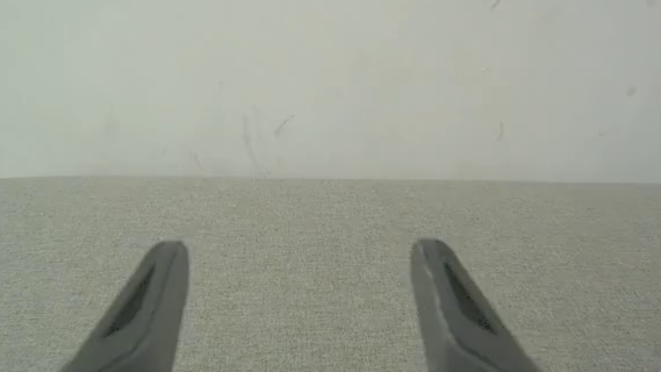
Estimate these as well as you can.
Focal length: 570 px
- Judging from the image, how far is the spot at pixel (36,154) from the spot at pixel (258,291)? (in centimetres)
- around 41.4 cm
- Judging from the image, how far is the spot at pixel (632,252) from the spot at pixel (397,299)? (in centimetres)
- around 16.2 cm
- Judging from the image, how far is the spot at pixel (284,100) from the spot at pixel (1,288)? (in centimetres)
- around 33.2 cm
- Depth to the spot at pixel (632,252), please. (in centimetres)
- around 36.5 cm
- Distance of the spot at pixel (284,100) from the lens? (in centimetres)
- around 59.1 cm
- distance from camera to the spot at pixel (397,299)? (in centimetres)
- around 31.6 cm
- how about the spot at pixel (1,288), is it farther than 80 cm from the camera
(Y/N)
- N
